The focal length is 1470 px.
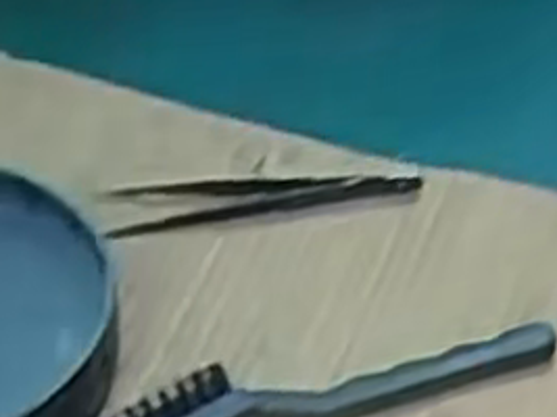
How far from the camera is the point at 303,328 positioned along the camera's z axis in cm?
54.1

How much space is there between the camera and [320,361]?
1.717ft

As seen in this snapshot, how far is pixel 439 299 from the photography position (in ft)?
1.738

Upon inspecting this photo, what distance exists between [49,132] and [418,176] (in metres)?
0.153

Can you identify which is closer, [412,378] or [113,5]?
[412,378]

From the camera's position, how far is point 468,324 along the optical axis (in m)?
0.517

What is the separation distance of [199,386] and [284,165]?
4.66 inches

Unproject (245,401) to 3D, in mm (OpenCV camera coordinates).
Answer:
(-11, 66, 501)

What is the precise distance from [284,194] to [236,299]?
4.6cm

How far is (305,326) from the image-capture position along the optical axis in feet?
1.777

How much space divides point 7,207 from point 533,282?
19.8cm

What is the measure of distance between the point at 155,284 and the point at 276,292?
1.83 inches

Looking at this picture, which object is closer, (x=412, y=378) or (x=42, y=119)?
(x=412, y=378)

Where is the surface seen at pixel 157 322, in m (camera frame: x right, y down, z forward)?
(-0.045, 0.043, 0.555)

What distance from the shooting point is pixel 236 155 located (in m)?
0.598

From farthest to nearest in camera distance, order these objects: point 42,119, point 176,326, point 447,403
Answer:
point 42,119, point 176,326, point 447,403

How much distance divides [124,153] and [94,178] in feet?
0.050

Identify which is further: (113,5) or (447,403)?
(113,5)

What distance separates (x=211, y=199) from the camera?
22.68 inches

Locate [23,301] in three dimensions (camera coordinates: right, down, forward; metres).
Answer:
(-0.094, 0.034, 0.549)

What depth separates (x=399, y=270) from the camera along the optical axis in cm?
54.6

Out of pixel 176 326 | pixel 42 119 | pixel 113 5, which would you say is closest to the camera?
pixel 176 326

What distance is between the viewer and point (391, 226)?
1.842 ft
